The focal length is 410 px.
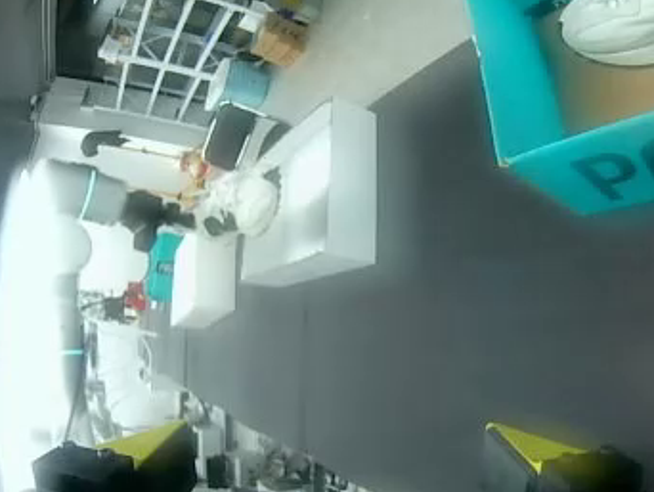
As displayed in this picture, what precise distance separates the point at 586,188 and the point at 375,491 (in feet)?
1.783

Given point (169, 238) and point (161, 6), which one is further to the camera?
point (161, 6)

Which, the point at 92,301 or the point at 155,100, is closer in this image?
the point at 92,301

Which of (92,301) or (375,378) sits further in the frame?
(92,301)

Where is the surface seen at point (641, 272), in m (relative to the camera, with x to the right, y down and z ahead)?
(0.301, 0.018, 0.301)

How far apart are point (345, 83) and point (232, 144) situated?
1000 mm

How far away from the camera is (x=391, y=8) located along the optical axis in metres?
2.137

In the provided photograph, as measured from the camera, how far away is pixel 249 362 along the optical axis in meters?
1.089

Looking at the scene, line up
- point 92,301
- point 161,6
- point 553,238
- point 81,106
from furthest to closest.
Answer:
point 81,106 > point 161,6 > point 92,301 > point 553,238

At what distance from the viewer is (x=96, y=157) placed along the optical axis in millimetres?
4254

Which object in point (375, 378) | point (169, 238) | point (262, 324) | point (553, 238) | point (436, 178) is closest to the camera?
point (553, 238)

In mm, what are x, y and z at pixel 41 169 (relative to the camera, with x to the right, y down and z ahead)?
(-529, -154, 604)

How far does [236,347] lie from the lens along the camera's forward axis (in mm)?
1198

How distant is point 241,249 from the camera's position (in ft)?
4.259

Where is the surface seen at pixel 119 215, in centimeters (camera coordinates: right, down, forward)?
(-40.9, -6.7, 72.3)

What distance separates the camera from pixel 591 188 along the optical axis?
30.1 cm

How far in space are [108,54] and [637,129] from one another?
4.400 m

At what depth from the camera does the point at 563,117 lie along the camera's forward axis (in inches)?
15.29

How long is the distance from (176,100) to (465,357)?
5234 mm

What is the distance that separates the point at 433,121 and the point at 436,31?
1.504 meters

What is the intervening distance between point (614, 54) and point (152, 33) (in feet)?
14.200

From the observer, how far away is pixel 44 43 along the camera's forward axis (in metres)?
3.425

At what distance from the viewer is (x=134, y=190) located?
0.748m
